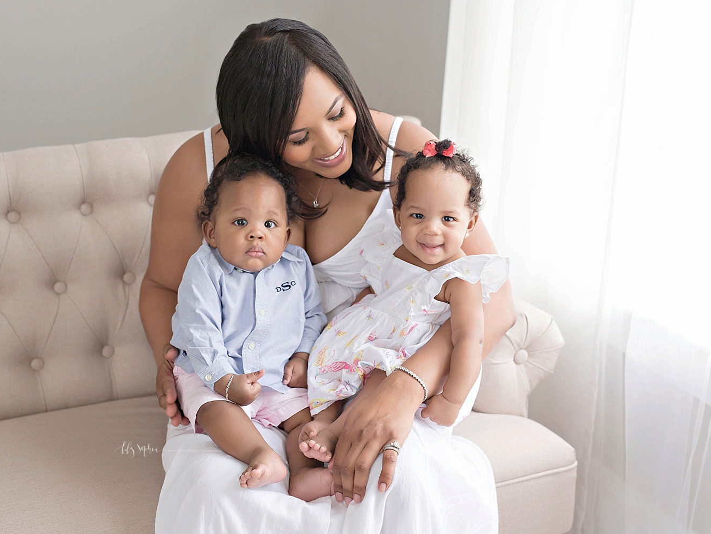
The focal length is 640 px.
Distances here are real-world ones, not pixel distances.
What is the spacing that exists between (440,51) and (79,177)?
1.50 metres

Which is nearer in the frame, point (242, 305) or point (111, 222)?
point (242, 305)

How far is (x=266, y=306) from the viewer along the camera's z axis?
4.55 feet

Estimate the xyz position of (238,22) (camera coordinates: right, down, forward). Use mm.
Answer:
(-483, -1009, 2666)

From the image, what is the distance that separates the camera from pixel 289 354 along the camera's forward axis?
4.61 feet

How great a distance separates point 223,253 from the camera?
1.34 m

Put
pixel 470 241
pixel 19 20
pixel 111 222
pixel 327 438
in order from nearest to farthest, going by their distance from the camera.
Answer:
pixel 327 438, pixel 470 241, pixel 111 222, pixel 19 20

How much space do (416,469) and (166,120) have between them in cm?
205

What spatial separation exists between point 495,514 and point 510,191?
104 cm

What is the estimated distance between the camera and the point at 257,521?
1088mm

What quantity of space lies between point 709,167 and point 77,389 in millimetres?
1627

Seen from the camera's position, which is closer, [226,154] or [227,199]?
[227,199]

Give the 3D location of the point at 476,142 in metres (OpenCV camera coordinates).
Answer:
(0.39, -0.40, 2.06)

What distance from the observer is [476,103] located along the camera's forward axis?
205 cm

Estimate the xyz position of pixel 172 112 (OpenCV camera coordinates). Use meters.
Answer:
(-0.76, -0.64, 2.69)

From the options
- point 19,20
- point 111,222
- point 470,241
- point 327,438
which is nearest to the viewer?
point 327,438

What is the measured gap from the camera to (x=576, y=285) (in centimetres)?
177

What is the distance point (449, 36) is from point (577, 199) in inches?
32.0

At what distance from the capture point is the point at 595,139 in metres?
1.61

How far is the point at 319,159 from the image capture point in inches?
53.0

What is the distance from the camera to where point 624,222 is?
1536 mm

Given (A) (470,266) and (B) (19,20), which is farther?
(B) (19,20)

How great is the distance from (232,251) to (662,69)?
1.01 m
